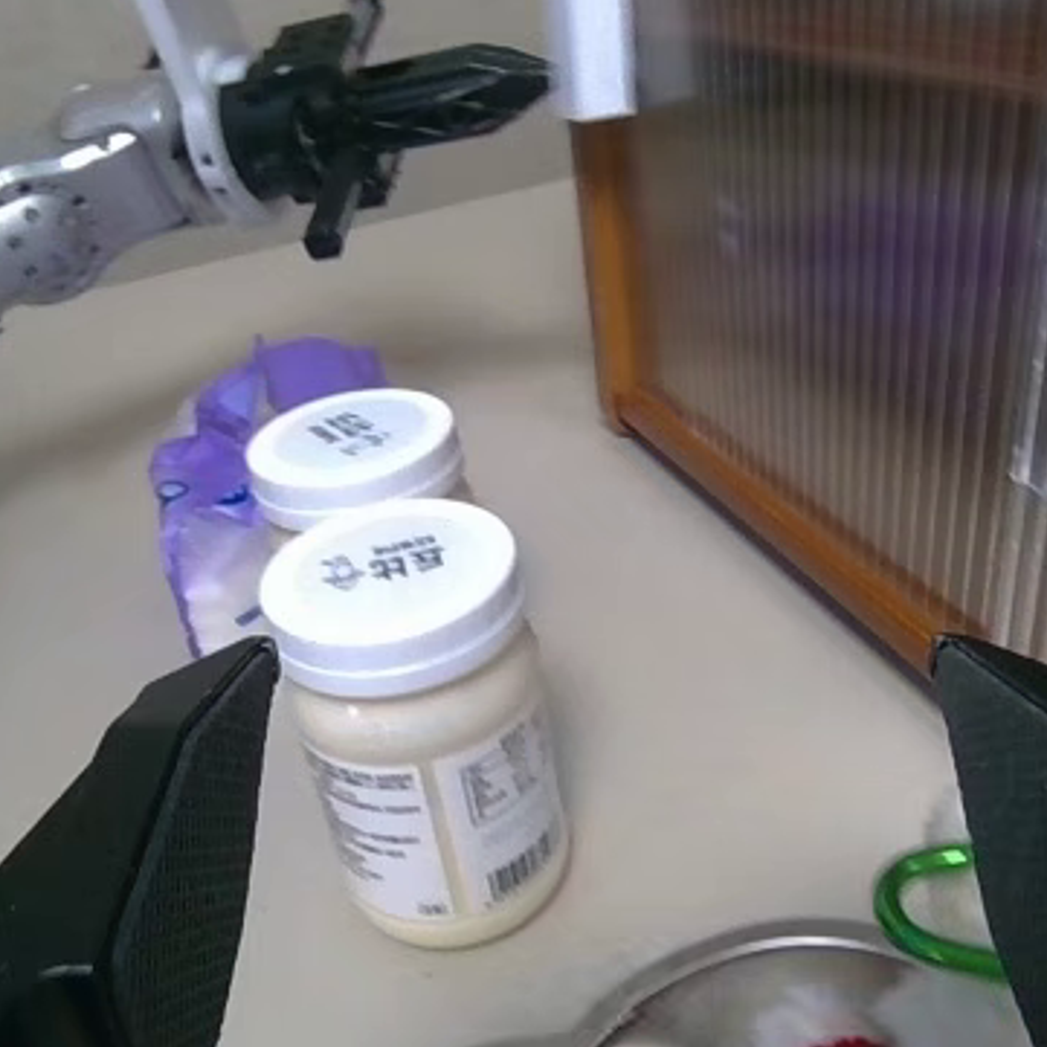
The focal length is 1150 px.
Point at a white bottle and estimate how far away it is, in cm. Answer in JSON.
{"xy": [392, 604], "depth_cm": 21.8}
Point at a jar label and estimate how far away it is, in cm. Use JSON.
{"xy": [381, 816], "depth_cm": 23.1}
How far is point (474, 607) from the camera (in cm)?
21.4
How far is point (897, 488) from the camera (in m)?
0.276
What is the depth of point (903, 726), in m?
0.286
